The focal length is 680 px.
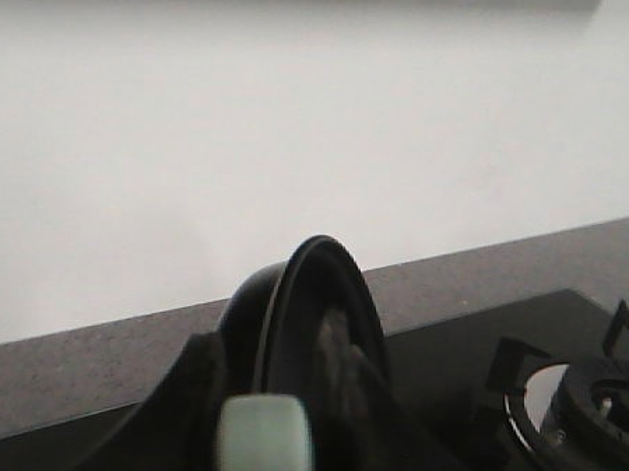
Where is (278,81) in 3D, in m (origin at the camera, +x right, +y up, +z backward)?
(-0.029, 0.124, -0.552)

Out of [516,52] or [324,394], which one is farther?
[516,52]

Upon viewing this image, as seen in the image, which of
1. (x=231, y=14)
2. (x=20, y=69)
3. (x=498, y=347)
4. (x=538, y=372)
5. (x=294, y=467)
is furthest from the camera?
(x=498, y=347)

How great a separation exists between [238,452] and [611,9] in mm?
770

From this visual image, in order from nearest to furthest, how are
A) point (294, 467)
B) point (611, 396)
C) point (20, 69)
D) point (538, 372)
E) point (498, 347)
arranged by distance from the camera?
1. point (294, 467)
2. point (20, 69)
3. point (611, 396)
4. point (538, 372)
5. point (498, 347)

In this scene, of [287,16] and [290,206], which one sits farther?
[290,206]

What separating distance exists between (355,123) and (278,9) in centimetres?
13.6

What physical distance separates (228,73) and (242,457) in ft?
1.520

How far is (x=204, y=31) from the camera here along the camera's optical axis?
1.631 ft

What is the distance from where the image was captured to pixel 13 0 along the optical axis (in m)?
0.416

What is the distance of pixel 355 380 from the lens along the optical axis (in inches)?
4.12

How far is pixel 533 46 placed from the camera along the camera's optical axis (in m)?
0.699

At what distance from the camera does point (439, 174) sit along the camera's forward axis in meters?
0.712

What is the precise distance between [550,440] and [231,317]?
42.9cm

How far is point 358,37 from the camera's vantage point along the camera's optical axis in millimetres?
575

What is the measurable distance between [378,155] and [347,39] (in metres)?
0.124

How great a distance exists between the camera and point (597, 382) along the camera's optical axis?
1.854 feet

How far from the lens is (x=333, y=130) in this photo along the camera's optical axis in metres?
0.608

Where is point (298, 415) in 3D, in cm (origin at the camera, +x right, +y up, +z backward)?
(-0.2, -2.5, -9.5)

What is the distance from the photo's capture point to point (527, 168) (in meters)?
0.790

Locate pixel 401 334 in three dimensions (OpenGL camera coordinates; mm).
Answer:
(81, -92, -642)

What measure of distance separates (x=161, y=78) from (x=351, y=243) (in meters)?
0.274

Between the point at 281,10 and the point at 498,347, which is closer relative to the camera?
the point at 281,10
